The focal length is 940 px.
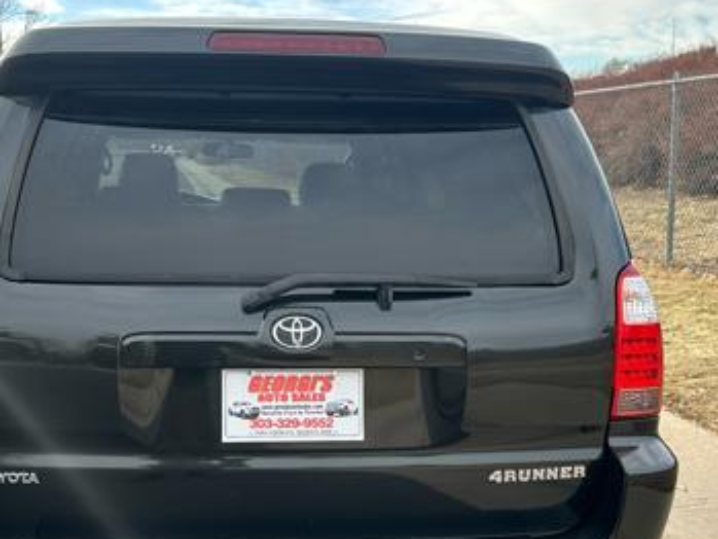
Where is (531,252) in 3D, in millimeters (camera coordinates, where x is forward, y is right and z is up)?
(2356, 416, 40)

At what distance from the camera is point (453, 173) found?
93.6 inches

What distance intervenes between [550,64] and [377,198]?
53 cm

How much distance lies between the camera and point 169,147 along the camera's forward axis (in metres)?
2.31

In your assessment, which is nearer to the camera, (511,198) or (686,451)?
(511,198)

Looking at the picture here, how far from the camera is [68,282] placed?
213 cm

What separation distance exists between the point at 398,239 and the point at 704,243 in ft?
33.4

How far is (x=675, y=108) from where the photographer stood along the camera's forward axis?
9.77m

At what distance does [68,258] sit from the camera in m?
2.16

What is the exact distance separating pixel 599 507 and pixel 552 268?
607mm

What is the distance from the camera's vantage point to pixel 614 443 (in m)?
2.38

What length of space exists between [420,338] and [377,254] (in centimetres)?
23

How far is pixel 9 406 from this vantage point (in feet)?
6.89

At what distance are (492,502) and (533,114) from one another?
0.97 metres

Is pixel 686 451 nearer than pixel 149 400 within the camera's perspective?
No

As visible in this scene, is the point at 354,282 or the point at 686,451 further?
the point at 686,451

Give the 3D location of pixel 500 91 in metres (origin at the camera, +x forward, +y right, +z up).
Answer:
(2.39, 0.34, 0.43)

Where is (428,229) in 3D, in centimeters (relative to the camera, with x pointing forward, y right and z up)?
(231, 17, 9)

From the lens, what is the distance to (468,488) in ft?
7.47

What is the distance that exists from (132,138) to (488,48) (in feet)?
2.93

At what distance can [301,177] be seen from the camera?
2.34 meters
